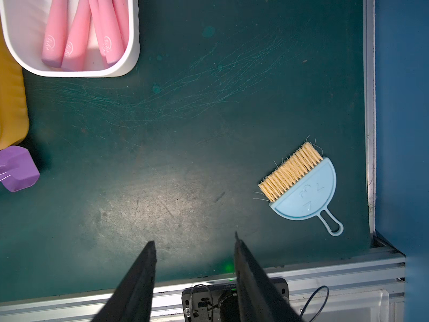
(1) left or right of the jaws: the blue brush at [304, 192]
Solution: right
